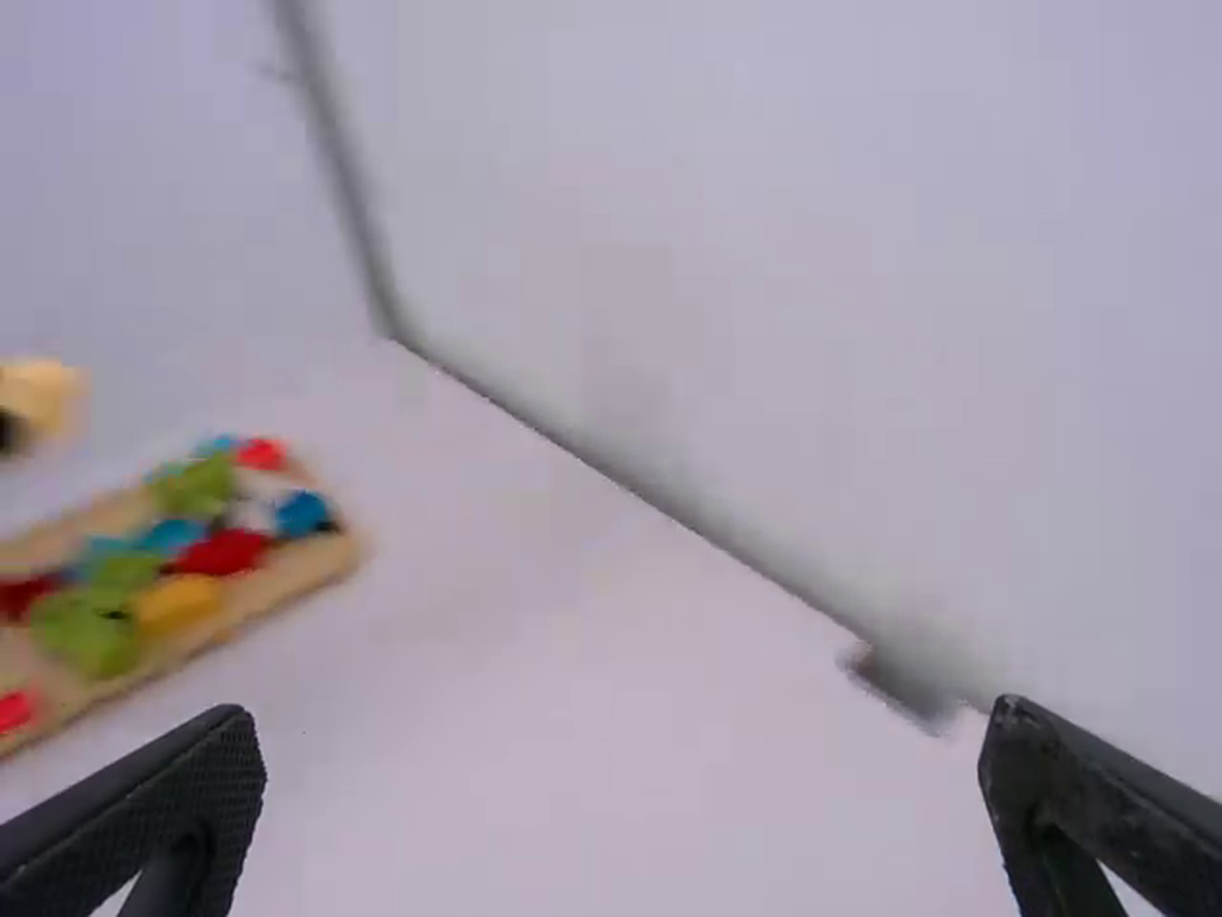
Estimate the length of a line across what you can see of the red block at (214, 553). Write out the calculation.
Real size ≈ 7.5 cm
Opposite edges: (168, 563), (267, 543)
Apparent size = sqrt((267 - 168)^2 + (563 - 543)^2) = 101 px
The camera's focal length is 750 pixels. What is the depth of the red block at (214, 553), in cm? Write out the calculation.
Depth = focal length * real size / apparent size = 750 * 7.5 / 101 = 55.7 cm
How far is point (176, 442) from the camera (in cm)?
81.4
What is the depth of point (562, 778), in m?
0.42
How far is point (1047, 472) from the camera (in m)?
0.36
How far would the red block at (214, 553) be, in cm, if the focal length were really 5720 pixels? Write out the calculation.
Depth = focal length * real size / apparent size = 5720 * 7.5 / 101 = 424.8 cm
